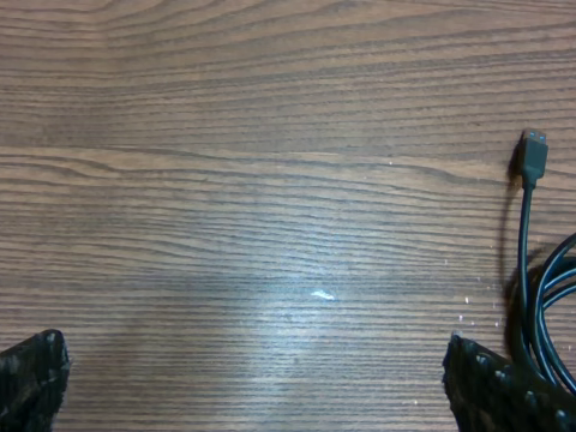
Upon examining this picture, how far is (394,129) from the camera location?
247 millimetres

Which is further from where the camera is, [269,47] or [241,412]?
[269,47]

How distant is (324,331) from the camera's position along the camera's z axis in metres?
0.20

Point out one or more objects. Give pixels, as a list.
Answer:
- cables [526,240]

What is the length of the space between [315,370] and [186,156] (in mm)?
135

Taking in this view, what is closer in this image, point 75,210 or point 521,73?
point 75,210

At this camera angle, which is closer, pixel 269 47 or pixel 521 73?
pixel 269 47

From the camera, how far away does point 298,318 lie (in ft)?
0.67

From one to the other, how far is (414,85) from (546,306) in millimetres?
151

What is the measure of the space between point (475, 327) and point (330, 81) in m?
0.17

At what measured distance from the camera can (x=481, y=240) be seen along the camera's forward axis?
0.762 feet

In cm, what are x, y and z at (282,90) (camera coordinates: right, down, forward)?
(-0.4, -7.8, 24.3)

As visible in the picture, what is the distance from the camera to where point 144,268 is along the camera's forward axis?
0.20 m

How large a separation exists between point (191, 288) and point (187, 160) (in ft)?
0.24

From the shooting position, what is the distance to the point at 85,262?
0.20 meters

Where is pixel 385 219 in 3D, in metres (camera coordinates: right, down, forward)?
(0.055, 0.002, 0.227)

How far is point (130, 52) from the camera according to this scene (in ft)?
0.78

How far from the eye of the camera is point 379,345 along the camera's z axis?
20.5cm
